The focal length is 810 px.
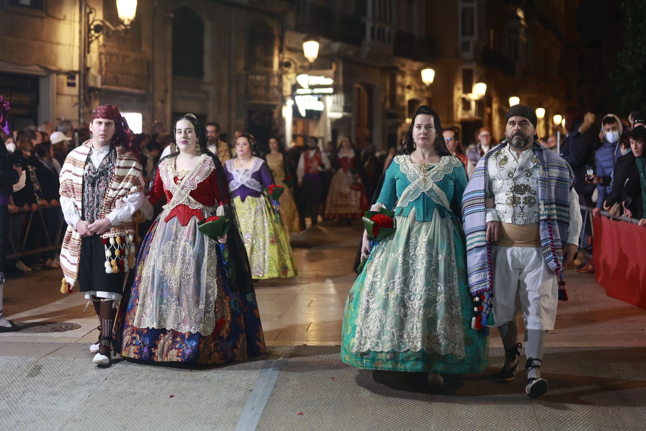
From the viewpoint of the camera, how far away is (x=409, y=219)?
17.0 feet

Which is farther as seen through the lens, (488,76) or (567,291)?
(488,76)

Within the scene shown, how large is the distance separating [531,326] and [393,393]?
942 mm

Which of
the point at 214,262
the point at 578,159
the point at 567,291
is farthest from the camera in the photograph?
the point at 578,159

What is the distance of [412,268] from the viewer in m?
5.01

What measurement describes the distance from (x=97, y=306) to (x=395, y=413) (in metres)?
2.44

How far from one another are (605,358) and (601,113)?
52.8 m

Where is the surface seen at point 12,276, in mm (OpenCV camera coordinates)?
(-3683, 720, 9570)

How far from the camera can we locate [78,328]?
6863mm

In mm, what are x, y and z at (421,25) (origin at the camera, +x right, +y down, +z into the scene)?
(3958, -7632, 32375)

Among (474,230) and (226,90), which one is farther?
(226,90)

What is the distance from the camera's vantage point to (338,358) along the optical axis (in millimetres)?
5801

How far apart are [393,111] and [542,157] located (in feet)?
81.9

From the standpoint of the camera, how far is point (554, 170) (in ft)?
16.3

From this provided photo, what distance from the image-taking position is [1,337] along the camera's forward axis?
646 centimetres

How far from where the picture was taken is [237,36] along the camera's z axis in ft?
69.4

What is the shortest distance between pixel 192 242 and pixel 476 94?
1070 inches

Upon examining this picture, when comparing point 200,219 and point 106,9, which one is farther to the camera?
point 106,9

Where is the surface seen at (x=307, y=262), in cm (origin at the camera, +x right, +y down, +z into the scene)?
(-21, 65, 1120)

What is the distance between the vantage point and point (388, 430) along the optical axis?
4.39m

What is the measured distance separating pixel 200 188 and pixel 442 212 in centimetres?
175

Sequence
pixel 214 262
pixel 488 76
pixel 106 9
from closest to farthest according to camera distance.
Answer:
pixel 214 262 → pixel 106 9 → pixel 488 76

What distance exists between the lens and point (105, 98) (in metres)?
16.5
